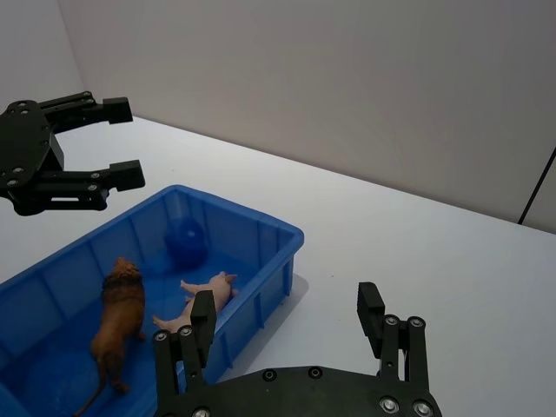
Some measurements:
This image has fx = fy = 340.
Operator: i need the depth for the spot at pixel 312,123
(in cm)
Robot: Roughly 56.1 cm
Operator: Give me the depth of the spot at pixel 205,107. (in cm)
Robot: Roughly 66.6 cm
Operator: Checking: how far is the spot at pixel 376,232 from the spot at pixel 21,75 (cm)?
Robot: Roughly 80.2 cm
